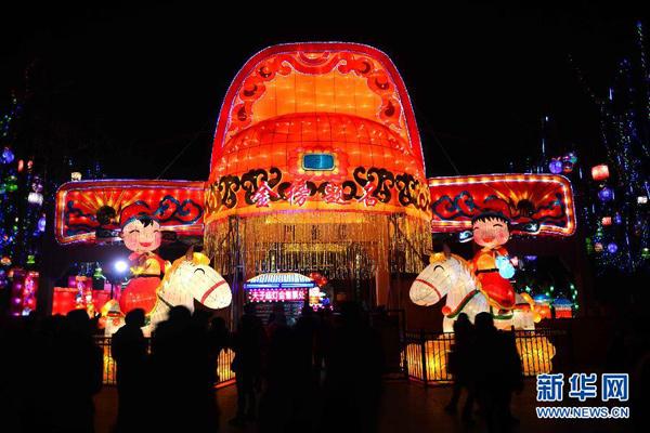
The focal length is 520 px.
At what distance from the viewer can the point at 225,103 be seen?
946cm

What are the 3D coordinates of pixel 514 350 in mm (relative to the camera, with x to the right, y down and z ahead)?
(1649, 1167, 4523)

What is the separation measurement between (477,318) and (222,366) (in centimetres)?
552

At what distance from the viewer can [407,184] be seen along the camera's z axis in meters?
8.02

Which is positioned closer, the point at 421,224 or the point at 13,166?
the point at 421,224

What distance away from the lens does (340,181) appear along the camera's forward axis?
24.9 ft

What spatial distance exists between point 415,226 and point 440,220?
237 centimetres

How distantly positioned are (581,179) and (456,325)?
64.4ft

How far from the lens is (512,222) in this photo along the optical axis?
420 inches

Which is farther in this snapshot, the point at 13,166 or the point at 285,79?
the point at 13,166

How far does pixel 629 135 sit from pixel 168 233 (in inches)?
635

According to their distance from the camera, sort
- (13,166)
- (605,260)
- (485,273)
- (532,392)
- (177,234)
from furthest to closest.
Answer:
1. (605,260)
2. (13,166)
3. (177,234)
4. (485,273)
5. (532,392)

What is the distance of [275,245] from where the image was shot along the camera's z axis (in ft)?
37.1

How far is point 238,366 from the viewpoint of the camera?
5668 mm

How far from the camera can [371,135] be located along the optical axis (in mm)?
7926

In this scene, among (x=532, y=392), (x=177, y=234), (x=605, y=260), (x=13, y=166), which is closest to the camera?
(x=532, y=392)

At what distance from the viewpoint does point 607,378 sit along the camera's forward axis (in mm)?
4863

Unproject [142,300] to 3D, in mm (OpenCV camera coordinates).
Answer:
(-3004, 1382, 8531)

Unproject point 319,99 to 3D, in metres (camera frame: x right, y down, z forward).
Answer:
(-0.10, -2.01, 8.88)

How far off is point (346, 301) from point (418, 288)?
478 cm

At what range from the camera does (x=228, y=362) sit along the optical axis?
9523 mm

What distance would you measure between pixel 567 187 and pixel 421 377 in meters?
5.27
